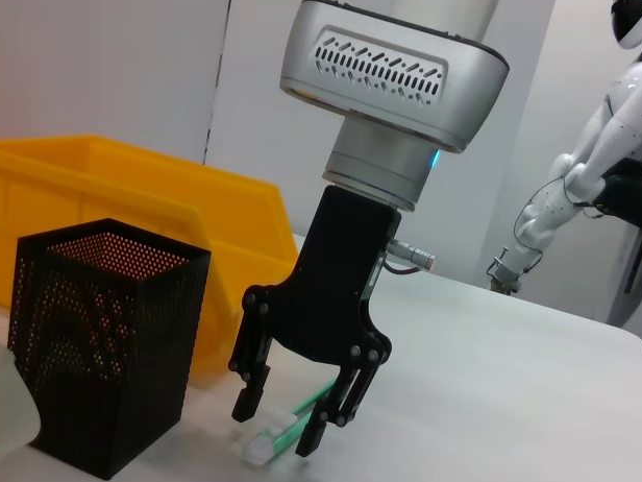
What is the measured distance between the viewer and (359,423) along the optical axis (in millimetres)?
429

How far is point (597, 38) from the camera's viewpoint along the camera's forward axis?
7.239 ft

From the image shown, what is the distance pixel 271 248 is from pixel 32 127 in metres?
0.35

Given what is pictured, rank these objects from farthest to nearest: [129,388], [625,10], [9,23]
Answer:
[625,10], [9,23], [129,388]

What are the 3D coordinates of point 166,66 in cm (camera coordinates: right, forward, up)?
(-18.0, 74.2, 20.3)

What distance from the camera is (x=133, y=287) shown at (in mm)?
296

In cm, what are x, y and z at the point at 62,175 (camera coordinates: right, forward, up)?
(-17.2, 42.5, 4.3)

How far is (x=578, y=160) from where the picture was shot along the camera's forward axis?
198.5 centimetres

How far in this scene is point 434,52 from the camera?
11.04 inches

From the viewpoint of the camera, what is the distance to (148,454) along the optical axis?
352mm

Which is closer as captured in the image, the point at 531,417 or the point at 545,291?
the point at 531,417

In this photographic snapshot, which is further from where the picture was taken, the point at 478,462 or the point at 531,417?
the point at 531,417

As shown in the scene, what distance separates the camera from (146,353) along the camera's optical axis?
0.32m

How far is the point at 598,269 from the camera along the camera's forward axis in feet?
7.66

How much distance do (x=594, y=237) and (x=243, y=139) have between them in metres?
1.81

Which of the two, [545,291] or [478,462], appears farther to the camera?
[545,291]

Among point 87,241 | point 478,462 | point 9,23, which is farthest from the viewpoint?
point 9,23

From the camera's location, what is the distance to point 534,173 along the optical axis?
2.37 m

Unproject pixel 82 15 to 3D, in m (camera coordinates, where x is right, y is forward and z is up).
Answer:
(-0.241, 0.648, 0.229)

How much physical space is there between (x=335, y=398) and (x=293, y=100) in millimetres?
583

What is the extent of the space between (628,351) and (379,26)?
0.55 m

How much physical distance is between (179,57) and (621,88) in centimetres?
145.8

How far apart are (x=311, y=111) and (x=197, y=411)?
53.1 centimetres
